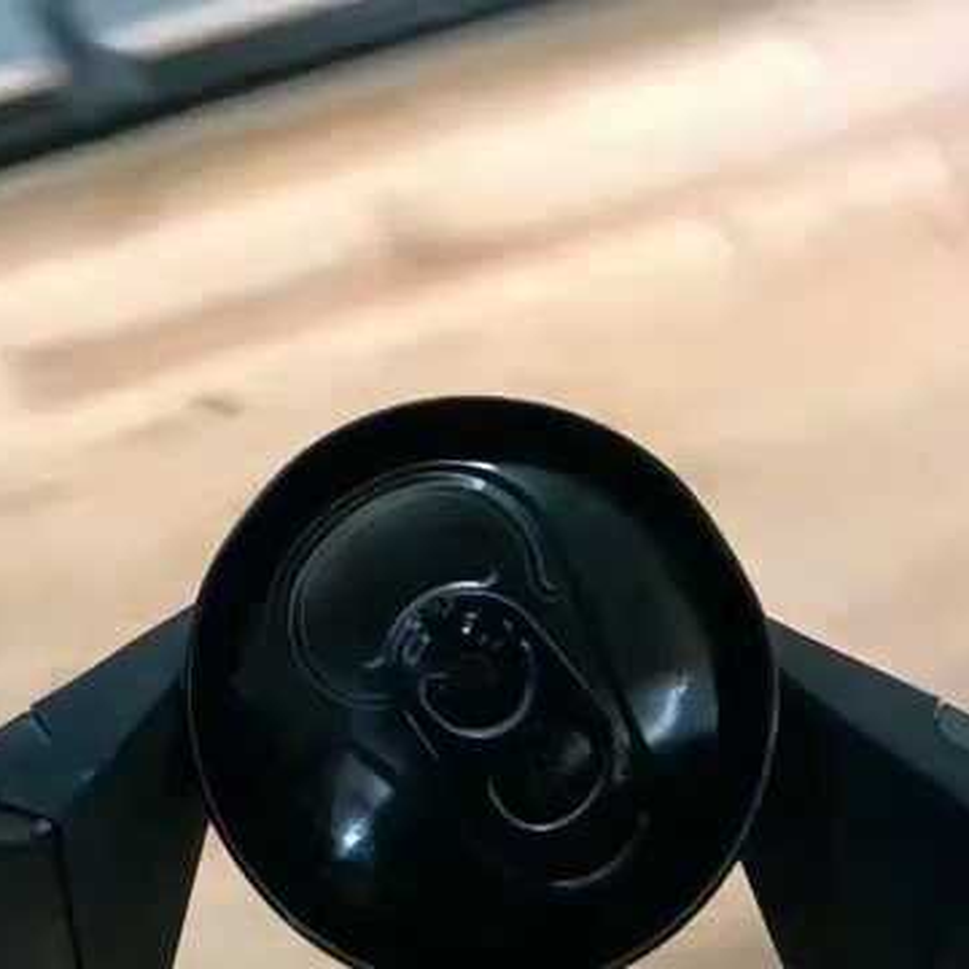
Straight-line range from the fingertips to the black-topped can located at (477, 679): 2.6 cm.
